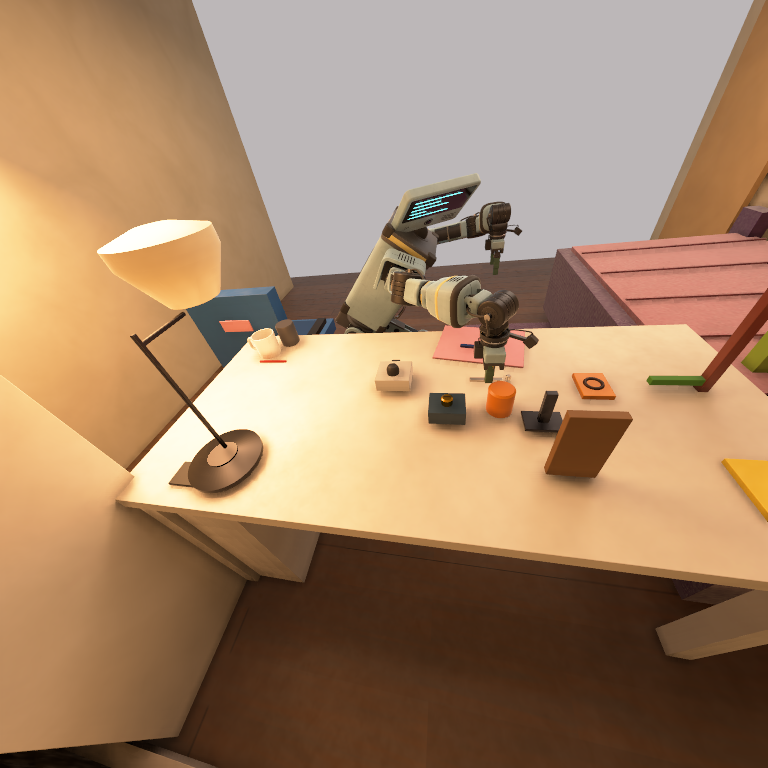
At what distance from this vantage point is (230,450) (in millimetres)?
798

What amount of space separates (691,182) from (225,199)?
13.082 feet

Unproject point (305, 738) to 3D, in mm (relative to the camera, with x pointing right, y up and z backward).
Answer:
(-253, -1141, -930)

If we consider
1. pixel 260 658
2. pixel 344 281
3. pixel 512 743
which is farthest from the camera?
pixel 344 281

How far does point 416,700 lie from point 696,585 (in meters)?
1.000

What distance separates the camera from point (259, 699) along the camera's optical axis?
1.011 metres

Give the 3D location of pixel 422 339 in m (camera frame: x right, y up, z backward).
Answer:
(0.153, 0.176, -1.147)

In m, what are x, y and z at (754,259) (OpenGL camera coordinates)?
(2.105, 0.707, -1.642)

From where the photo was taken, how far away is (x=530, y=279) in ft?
10.201

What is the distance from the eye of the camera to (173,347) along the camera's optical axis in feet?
7.250

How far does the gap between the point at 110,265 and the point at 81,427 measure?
1705 mm

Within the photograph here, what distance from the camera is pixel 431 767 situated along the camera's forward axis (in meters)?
0.855

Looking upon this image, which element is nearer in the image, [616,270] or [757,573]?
[757,573]

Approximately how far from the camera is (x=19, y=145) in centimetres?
141.0

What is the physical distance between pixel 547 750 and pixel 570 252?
101.83 inches

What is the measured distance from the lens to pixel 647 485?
616 mm

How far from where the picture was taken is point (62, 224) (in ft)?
5.148

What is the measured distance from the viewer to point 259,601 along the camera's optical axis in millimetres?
1231

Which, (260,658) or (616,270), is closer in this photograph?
(260,658)

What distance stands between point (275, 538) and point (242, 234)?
2992 mm

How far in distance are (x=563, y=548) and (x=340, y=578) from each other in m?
1.027

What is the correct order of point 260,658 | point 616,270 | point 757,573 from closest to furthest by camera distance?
1. point 757,573
2. point 260,658
3. point 616,270

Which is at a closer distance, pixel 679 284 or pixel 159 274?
pixel 159 274
